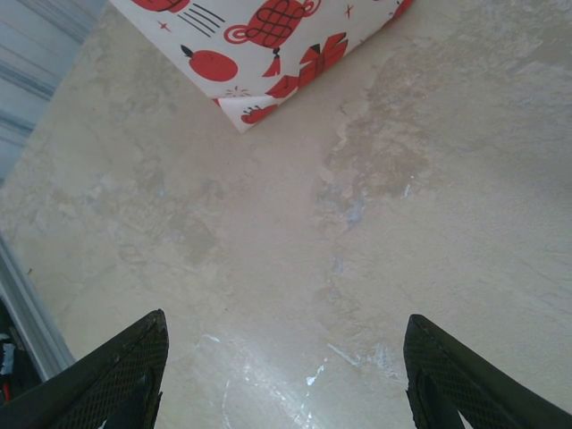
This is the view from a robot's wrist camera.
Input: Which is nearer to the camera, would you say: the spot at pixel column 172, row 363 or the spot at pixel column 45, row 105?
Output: The spot at pixel column 172, row 363
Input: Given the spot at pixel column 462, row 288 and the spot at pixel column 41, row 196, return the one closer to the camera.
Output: The spot at pixel column 462, row 288
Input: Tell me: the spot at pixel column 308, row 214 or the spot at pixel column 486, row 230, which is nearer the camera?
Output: The spot at pixel column 486, row 230
